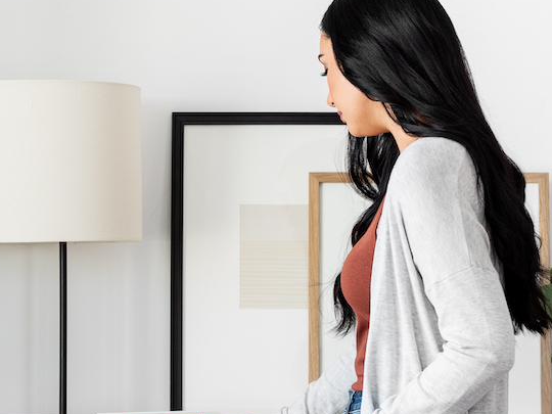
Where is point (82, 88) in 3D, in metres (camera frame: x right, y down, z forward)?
(-0.32, -0.20, 1.56)

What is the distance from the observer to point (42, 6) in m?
1.90

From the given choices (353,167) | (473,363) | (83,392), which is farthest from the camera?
(83,392)

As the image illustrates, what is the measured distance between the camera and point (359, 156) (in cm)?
157

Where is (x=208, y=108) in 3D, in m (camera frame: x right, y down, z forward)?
(-0.14, -0.20, 1.94)

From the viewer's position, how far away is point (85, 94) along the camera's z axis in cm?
157

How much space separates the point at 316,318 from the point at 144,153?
0.47m

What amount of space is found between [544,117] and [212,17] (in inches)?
27.3

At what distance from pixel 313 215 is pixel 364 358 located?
0.55 metres

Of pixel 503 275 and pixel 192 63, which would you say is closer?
pixel 503 275

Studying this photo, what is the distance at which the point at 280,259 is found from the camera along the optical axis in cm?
191

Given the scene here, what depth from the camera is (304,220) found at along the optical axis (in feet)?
6.28

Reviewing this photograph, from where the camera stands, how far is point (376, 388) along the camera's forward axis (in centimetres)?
129

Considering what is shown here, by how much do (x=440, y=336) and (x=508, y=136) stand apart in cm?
84

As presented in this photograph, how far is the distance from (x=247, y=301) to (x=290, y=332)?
4.1 inches

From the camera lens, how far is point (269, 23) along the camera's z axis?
6.41 feet

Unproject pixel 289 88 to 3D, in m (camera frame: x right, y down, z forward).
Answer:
(0.03, -0.24, 1.95)

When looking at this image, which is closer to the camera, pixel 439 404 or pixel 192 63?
pixel 439 404

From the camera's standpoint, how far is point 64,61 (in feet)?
6.26

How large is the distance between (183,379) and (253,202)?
0.37 m

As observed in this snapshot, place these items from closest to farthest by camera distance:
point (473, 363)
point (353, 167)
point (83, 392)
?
point (473, 363) → point (353, 167) → point (83, 392)

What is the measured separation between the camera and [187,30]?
6.35 feet

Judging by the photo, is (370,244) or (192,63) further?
(192,63)
